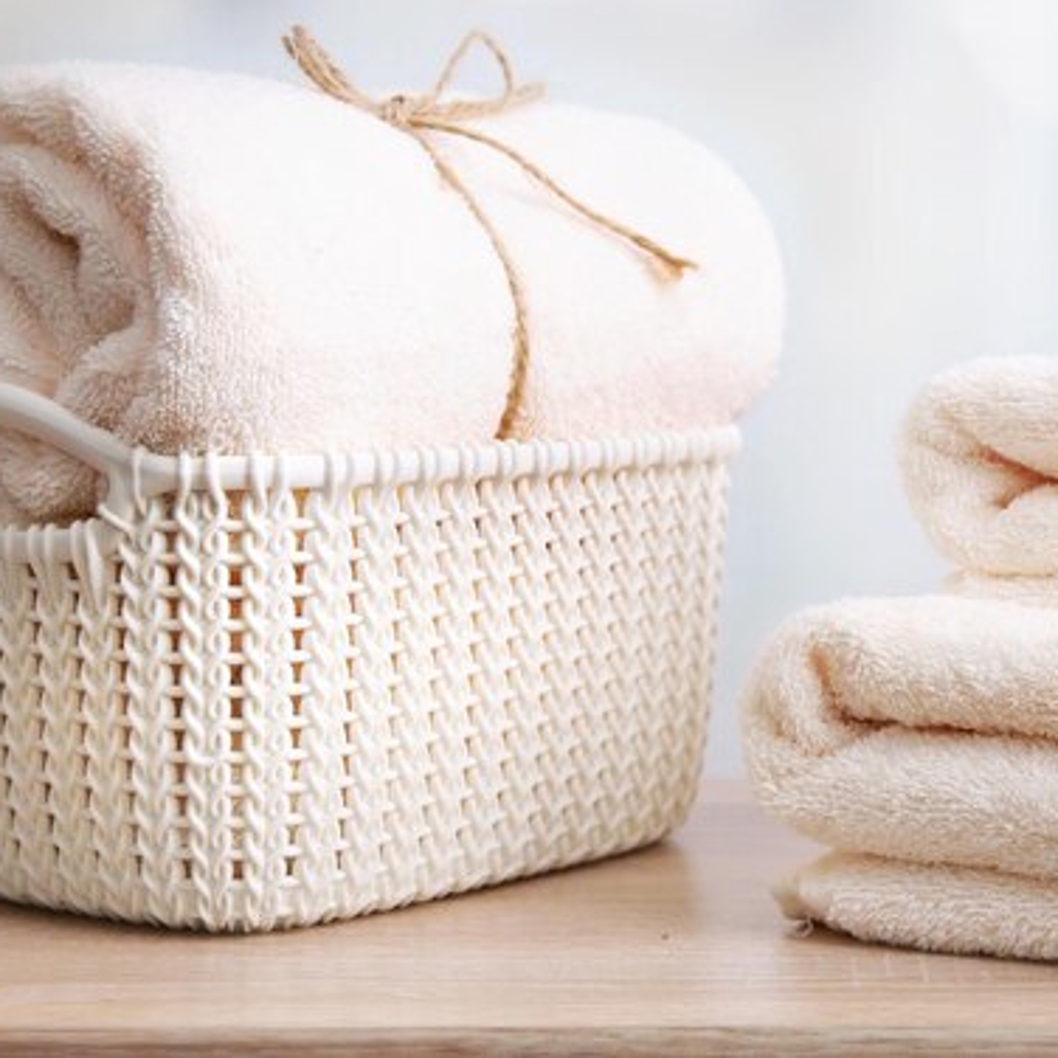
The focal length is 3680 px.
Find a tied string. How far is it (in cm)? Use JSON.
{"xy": [462, 125], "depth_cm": 113.5}
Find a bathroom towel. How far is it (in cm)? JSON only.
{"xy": [305, 277], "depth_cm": 101.7}
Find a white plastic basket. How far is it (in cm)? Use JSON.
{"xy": [302, 671], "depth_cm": 103.8}
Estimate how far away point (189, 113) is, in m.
1.030
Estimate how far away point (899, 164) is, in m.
1.353
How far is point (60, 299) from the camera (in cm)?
104.7
